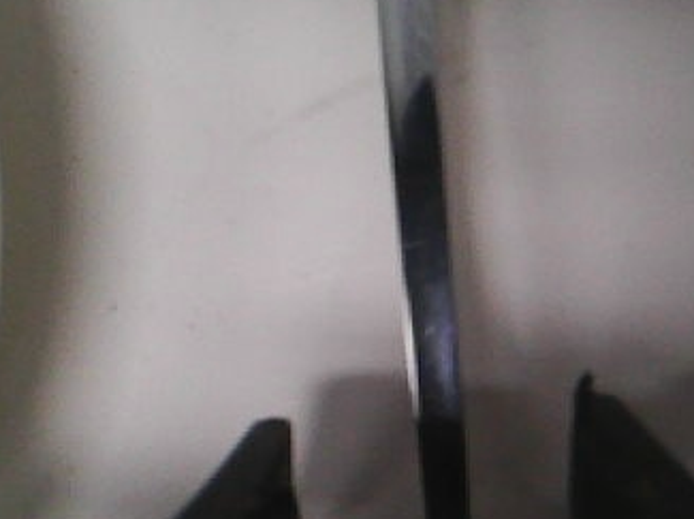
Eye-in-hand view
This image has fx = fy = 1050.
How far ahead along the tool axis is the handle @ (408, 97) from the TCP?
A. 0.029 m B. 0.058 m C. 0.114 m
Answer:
A.
